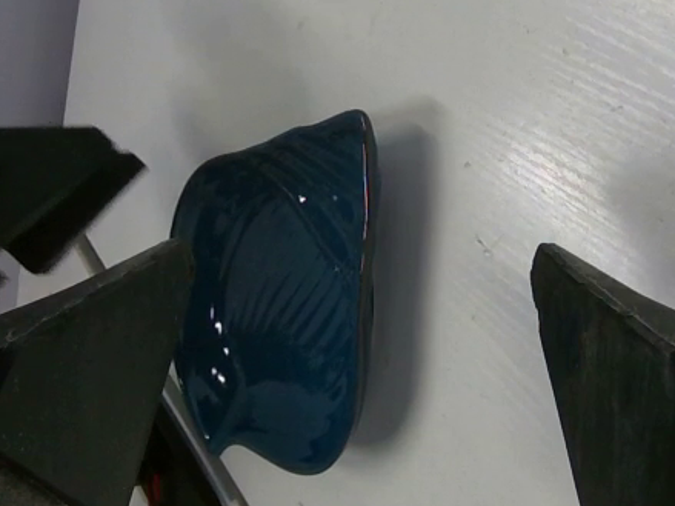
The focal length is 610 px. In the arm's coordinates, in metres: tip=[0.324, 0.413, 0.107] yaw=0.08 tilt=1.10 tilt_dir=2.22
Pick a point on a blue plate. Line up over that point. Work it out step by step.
Blue plate: at (274, 216)
Where the gripper would land: (541, 232)
Gap right in the picture ≈ -0.101 m
Gap up in the picture ≈ 0.002 m
Picture right, in the arm's axes = (cos(yaw), sin(yaw)) = (cos(0.08), sin(0.08)) = (0.997, 0.080)
Picture up, in the arm's axes = (-sin(yaw), cos(yaw)) = (-0.080, 0.997)
Move = gap right × picture right + gap up × picture up = -0.101 × (0.997, 0.080) + 0.002 × (-0.080, 0.997) = (-0.101, -0.006) m
Target = tip + move = (0.324, 0.413) + (-0.101, -0.006) = (0.223, 0.407) m
Distance to move = √((-0.101)² + (-0.006)²) = 0.101 m
Lined up already (within 0.02 m)? 0.101 ≥ 0.02, so no
